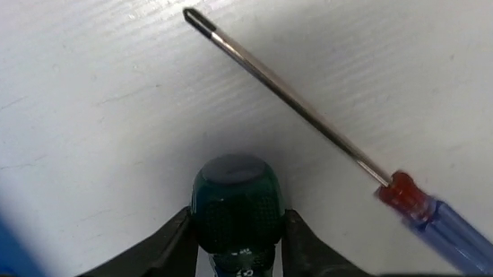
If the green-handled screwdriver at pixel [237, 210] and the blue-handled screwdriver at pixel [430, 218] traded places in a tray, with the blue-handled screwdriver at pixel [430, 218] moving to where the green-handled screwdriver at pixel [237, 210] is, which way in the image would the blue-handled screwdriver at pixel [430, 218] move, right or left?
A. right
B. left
B. left
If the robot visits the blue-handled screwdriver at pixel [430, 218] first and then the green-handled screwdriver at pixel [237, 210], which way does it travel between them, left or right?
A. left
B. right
A. left
